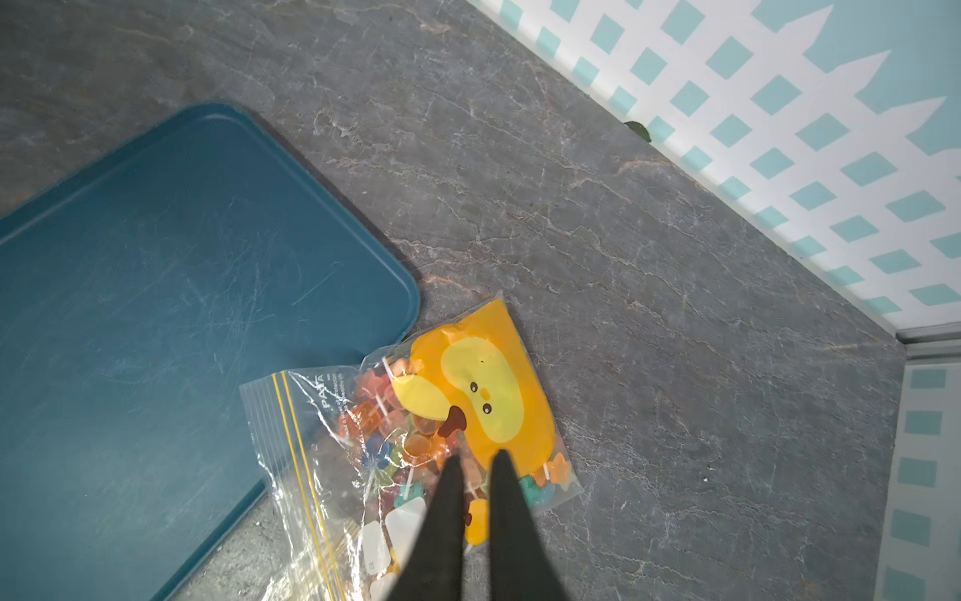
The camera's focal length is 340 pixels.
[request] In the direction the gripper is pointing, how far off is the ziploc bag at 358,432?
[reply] About 0.125 metres, forward only.
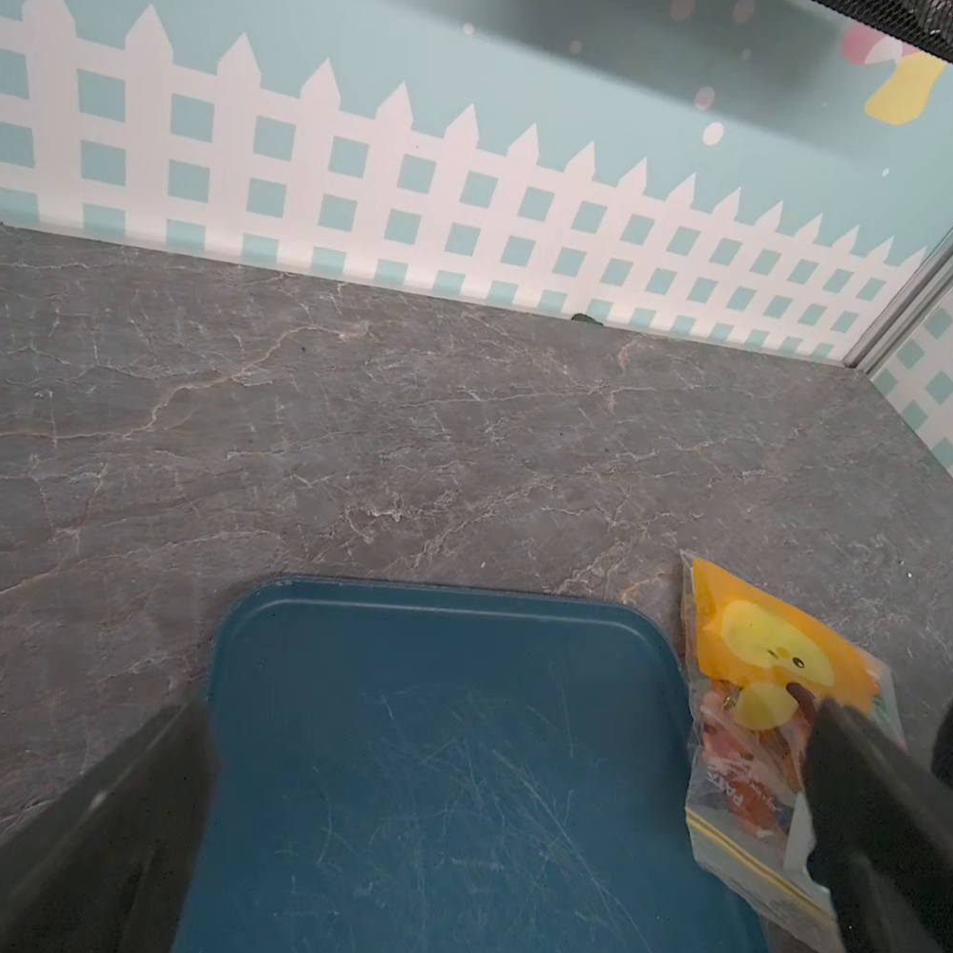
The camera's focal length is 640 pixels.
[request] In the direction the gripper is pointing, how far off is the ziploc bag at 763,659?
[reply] About 0.225 metres, forward only.
